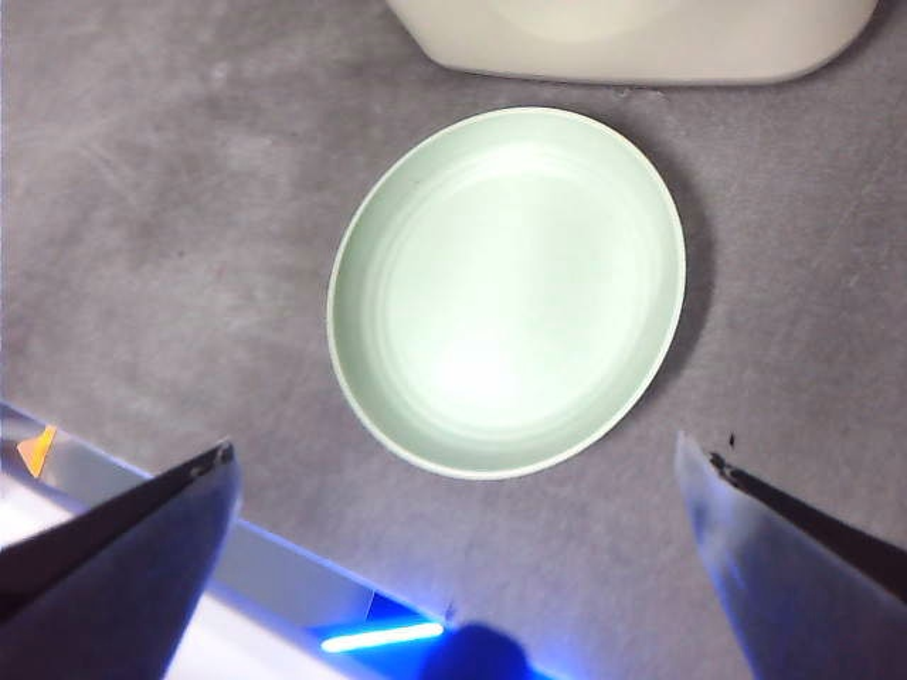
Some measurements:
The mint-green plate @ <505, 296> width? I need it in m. My estimate is 0.195 meters.
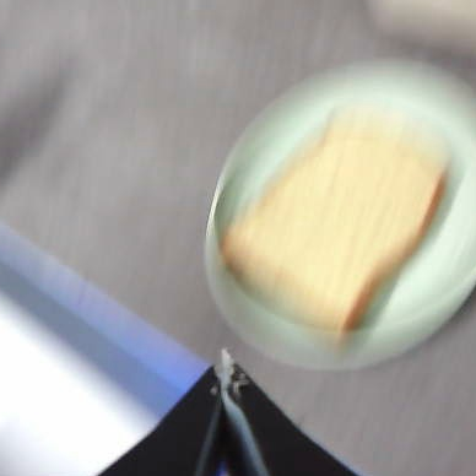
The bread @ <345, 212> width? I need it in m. My estimate is 0.109 meters.
